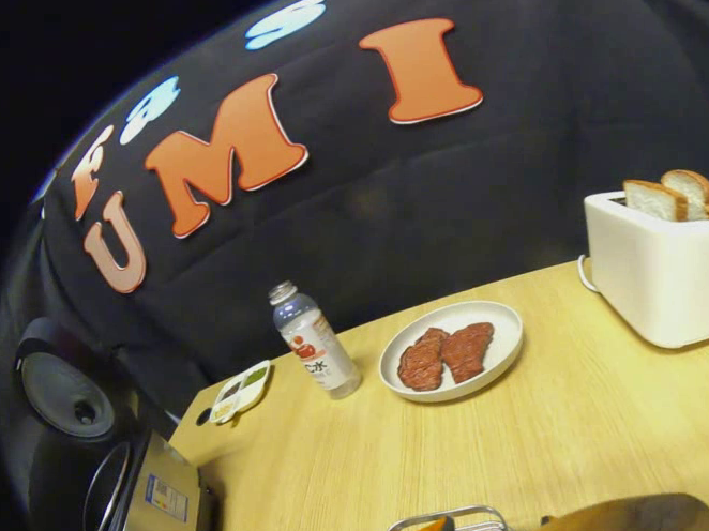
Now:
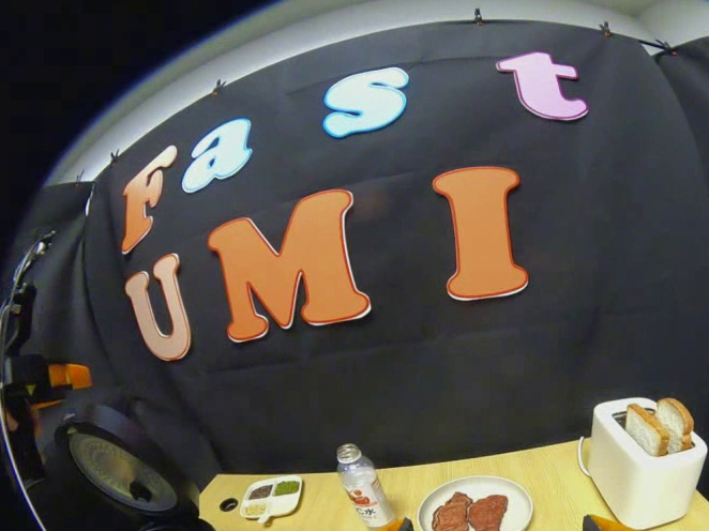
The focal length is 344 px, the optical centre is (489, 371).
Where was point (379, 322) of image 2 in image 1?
[322, 167]
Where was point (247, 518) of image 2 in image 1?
[216, 423]
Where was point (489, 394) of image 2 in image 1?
[461, 220]
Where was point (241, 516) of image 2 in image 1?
[211, 423]
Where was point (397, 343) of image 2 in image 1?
[343, 182]
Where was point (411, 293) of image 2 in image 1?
[350, 129]
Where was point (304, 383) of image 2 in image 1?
[257, 256]
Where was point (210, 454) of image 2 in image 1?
[197, 375]
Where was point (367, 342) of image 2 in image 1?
[314, 190]
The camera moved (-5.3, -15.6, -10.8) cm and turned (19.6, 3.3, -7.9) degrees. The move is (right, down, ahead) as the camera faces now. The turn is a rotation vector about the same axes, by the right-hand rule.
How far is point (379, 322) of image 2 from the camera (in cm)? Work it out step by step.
Same point in image 1: (322, 167)
Lens distortion: too large to triangulate
Estimated depth ≈ 62.8 cm
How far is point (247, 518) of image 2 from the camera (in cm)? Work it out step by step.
Same point in image 1: (216, 423)
Lens distortion: too large to triangulate
Estimated depth ≈ 51.5 cm
